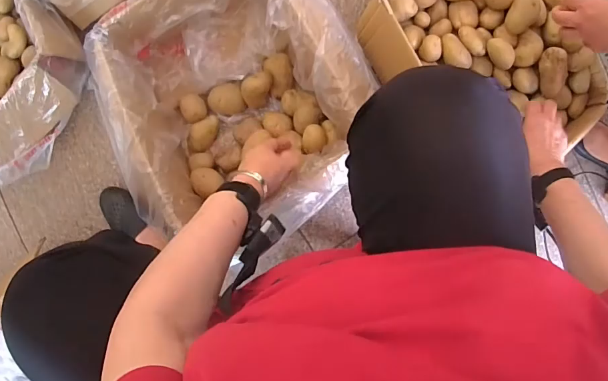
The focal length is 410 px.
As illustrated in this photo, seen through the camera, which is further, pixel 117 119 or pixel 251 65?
pixel 251 65

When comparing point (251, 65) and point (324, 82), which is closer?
point (324, 82)

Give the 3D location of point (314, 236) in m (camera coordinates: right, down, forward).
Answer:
(0.021, 0.090, 0.801)

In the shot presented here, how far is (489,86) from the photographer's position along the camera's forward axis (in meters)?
0.320

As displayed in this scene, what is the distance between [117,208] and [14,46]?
0.400 metres

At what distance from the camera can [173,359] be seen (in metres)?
0.286

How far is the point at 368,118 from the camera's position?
14.19 inches

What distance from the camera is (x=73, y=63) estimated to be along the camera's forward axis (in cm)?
68.6

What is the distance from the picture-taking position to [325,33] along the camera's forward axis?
57.1 cm

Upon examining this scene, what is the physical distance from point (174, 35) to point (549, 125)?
67.4 cm

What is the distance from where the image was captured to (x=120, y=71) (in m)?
0.590

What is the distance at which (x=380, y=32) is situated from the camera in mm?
628

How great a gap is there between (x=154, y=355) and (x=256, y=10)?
1.932ft

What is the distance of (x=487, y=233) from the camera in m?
0.334

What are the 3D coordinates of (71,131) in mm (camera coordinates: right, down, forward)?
(-526, -119, 808)

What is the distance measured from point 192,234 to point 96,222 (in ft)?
1.756

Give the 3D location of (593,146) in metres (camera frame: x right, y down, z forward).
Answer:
(0.642, -0.079, 0.740)

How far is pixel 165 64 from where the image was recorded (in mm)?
723

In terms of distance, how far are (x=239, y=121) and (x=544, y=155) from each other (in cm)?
53.1

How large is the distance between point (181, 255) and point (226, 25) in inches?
21.43
